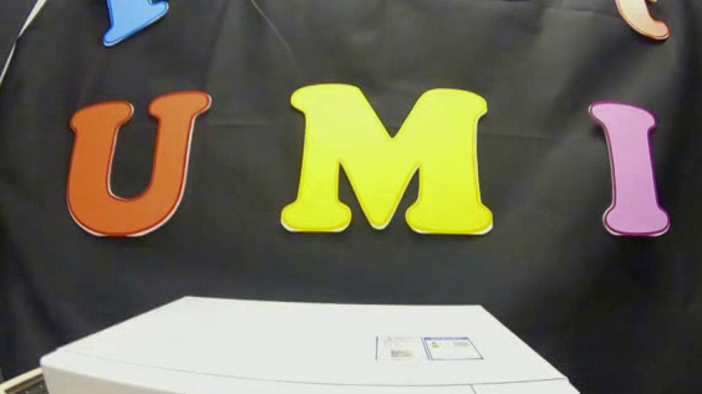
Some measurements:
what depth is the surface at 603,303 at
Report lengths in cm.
Around 53.7 centimetres.
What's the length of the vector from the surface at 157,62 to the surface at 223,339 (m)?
Around 0.627 metres.
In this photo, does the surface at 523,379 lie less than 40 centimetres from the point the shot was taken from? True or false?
True.
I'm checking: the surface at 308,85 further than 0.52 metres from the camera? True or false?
True.
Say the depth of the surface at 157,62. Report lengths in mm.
Around 667 millimetres.
